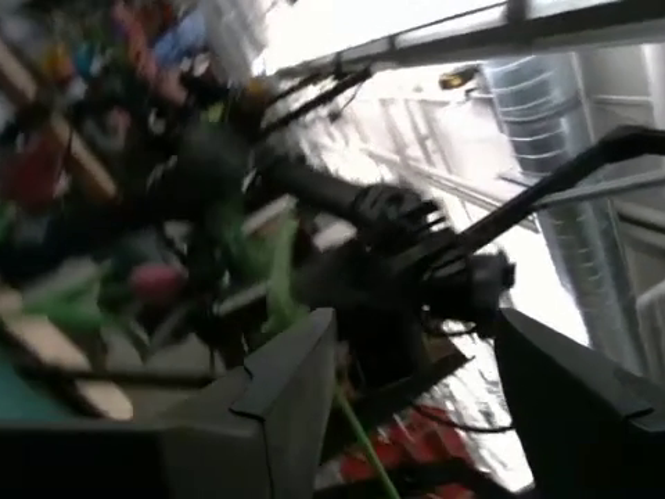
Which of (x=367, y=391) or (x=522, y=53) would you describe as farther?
(x=522, y=53)

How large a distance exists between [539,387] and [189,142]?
1.652 feet

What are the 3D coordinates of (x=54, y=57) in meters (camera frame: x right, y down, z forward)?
(-1.094, -0.761, 1.893)

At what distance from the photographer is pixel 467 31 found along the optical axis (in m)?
1.884

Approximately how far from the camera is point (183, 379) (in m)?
0.731

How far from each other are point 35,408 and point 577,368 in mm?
761

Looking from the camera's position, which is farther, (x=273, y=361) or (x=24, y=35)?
(x=24, y=35)

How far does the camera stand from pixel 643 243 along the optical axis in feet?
8.954

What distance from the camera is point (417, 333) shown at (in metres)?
0.309

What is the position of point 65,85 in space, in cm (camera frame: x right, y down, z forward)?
(-98.8, -61.2, 177.6)

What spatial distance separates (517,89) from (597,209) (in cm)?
98.1

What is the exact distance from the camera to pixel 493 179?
12.227 ft

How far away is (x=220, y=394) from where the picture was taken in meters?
0.067

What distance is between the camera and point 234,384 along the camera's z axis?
0.069 meters

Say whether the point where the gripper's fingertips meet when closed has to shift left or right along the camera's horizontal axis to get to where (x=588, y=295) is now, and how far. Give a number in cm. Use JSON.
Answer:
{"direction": "right", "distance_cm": 180.4}

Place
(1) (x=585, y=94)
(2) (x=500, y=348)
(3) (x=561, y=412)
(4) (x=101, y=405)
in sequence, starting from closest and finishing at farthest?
1. (3) (x=561, y=412)
2. (2) (x=500, y=348)
3. (4) (x=101, y=405)
4. (1) (x=585, y=94)

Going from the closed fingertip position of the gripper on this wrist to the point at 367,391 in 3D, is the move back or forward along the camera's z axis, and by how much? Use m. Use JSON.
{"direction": "forward", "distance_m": 0.202}

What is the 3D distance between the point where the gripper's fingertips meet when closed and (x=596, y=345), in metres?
3.827

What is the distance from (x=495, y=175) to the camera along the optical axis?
12.082ft

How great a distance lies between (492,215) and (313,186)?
1.521 ft

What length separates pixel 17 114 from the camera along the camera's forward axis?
149.8 cm

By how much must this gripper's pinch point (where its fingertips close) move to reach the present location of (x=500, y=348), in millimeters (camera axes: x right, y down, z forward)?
(16, 2, -12)

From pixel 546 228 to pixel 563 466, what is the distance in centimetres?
309.4

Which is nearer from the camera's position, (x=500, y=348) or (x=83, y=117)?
(x=500, y=348)

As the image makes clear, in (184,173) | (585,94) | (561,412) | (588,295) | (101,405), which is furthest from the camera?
(588,295)

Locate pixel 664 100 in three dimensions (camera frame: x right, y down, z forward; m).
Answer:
(1.497, -0.675, 1.869)

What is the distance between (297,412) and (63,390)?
0.790 meters
